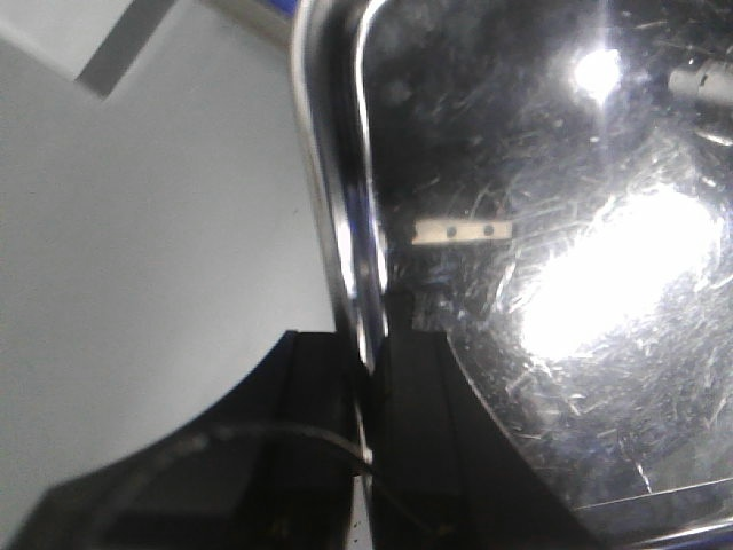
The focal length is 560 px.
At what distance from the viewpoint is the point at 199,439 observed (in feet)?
0.244

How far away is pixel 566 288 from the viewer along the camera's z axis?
14.6 centimetres

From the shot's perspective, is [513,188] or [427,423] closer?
[427,423]

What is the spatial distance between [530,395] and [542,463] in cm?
2.2

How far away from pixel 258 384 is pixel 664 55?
118mm

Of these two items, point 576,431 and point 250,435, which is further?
point 576,431

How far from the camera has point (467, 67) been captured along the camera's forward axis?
13.0 cm

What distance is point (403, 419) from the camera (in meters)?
0.082

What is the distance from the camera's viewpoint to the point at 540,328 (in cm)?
15.0

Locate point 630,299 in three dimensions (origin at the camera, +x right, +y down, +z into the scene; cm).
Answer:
(7.3, 1.3, 14.9)

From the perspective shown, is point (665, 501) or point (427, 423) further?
point (665, 501)

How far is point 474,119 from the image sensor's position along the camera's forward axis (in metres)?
0.134

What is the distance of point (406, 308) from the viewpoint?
143 mm

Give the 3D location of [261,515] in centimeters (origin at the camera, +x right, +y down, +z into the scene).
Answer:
(-1.1, 3.2, 6.9)

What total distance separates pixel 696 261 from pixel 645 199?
2.3 cm

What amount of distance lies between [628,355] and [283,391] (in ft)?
0.351

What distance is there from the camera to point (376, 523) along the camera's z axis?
0.255 feet

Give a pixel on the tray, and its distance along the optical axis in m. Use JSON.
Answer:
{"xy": [550, 288], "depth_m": 0.146}
